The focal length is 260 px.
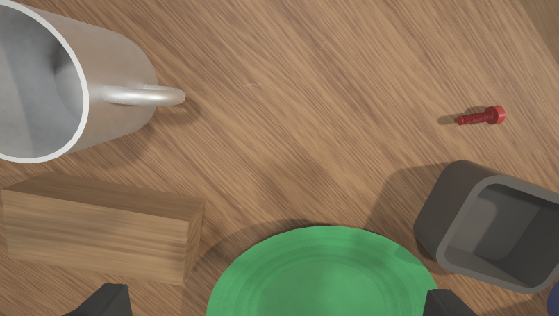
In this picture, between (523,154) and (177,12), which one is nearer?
(177,12)

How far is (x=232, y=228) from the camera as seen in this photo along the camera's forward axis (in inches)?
9.95

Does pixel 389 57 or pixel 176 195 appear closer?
pixel 389 57

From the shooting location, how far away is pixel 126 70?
174mm

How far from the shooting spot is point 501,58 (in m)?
0.205

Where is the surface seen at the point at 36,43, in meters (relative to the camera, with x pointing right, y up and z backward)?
(-0.172, 0.081, -0.184)

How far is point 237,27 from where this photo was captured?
20.3 centimetres

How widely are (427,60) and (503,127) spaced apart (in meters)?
0.091

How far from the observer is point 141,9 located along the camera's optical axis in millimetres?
200

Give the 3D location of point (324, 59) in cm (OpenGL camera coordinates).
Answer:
(3.6, 8.0, -20.8)

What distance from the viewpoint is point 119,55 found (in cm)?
17.2

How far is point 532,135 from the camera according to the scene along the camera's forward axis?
22.2 centimetres

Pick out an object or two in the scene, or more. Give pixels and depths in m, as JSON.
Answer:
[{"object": "plate", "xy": [322, 280], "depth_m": 0.263}, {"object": "tray", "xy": [497, 228], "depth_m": 0.244}, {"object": "mug", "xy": [52, 87], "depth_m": 0.211}, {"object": "bolt", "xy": [487, 115], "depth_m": 0.208}]

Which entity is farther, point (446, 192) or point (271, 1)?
point (446, 192)

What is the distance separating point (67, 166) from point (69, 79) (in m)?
0.079

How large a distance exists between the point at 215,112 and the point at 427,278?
0.245 m

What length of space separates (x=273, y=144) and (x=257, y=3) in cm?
11.2

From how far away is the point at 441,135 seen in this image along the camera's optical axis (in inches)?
8.81
